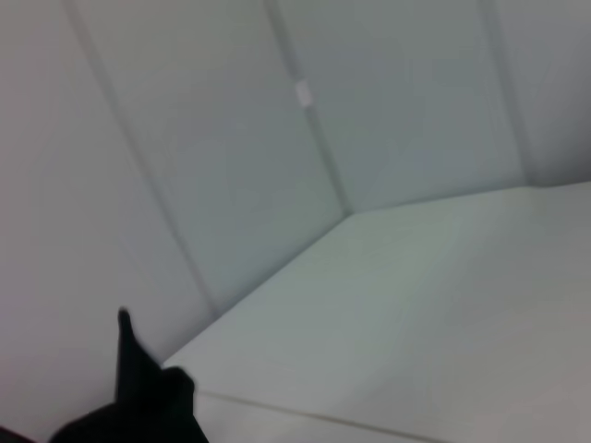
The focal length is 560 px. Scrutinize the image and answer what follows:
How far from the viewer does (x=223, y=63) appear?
1037 millimetres

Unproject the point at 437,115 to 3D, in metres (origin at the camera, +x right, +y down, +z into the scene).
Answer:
(0.240, -0.190, 0.990)

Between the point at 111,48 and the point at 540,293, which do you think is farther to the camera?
the point at 111,48

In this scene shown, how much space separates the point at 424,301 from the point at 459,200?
35.0cm

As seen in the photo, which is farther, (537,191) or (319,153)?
(319,153)

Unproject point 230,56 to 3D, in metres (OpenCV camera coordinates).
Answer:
(-0.132, -0.310, 1.047)

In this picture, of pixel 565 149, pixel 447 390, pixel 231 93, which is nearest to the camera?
pixel 447 390

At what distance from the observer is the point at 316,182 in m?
1.185

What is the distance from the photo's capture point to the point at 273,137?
111.2cm

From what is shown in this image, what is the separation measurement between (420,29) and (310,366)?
1.907 feet

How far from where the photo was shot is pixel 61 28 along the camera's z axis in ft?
2.833

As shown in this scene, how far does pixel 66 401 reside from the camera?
870 millimetres

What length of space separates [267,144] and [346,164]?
180mm

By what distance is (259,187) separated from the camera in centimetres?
109.5

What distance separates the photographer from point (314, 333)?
790 millimetres

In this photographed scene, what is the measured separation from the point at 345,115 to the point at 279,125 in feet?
0.439

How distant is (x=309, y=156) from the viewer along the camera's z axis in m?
1.170

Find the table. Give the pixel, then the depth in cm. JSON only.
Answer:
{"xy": [397, 305], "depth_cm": 76.3}
